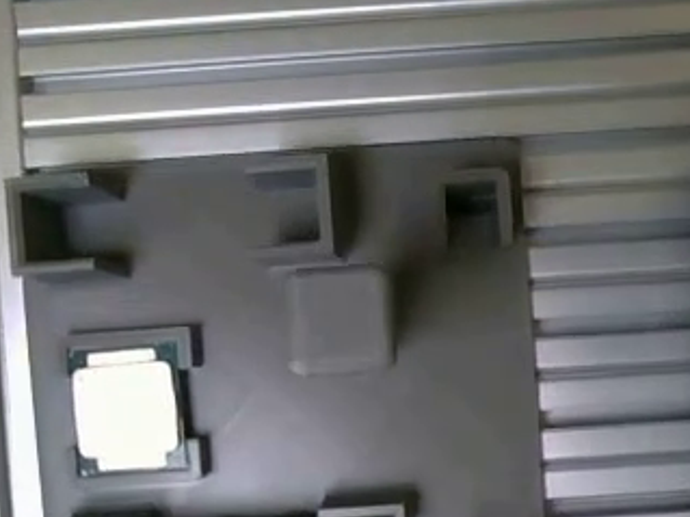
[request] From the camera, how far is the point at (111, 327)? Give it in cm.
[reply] Roughly 36.7 centimetres
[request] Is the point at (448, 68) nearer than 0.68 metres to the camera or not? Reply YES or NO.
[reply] YES
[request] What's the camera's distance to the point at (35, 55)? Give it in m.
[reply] Roughly 0.390 metres
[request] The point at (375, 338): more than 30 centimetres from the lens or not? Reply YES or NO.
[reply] NO
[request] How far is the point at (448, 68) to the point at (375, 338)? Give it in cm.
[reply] Roughly 18.5 centimetres
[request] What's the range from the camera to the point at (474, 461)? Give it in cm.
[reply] Roughly 34.9 centimetres
